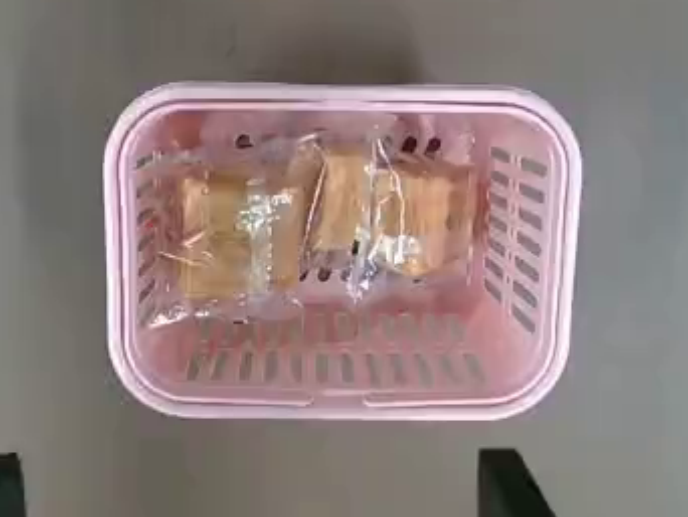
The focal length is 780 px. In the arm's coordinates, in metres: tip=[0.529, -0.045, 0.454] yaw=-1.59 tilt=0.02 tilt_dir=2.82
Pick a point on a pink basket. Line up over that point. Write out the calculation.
Pink basket: at (473, 351)
Spot straight below the gripper: (291, 198)
Offset right in the picture ~ 0.112 m
Offset up in the picture ~ -0.094 m
Picture right, in the arm's axes = (cos(yaw), sin(yaw)) = (cos(-1.59), sin(-1.59)) = (-0.019, -1.000)
Picture up, in the arm's axes = (-sin(yaw), cos(yaw)) = (1.000, -0.019)
Move = offset right * picture right + offset up * picture up = 0.112 * (-0.019, -1.000) + (-0.094) * (1.000, -0.019) = (-0.096, -0.110) m
Goal = tip + move = (0.529, -0.045) + (-0.096, -0.110) = (0.433, -0.155) m
Length of the move = sqrt((-0.096)**2 + (-0.110)**2) = 0.146 m
Lined up already (within 0.02 m)? 0.146 >= 0.02, so no
